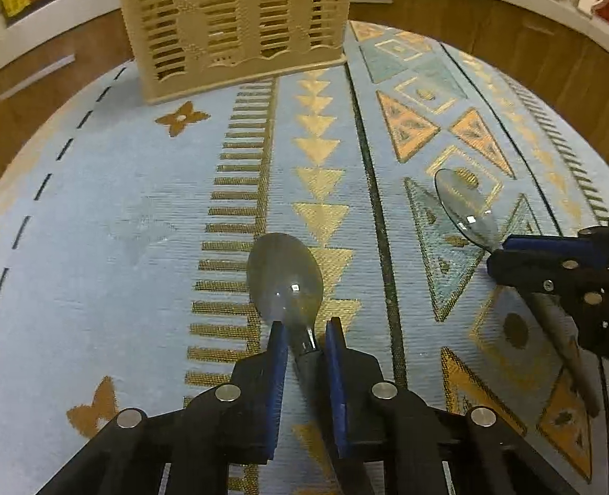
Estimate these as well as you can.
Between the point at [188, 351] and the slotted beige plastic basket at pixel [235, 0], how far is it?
Straight line: 230 mm.
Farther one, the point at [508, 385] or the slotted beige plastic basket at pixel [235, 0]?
Farther: the slotted beige plastic basket at pixel [235, 0]
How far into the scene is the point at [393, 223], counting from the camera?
The depth is 165 mm.
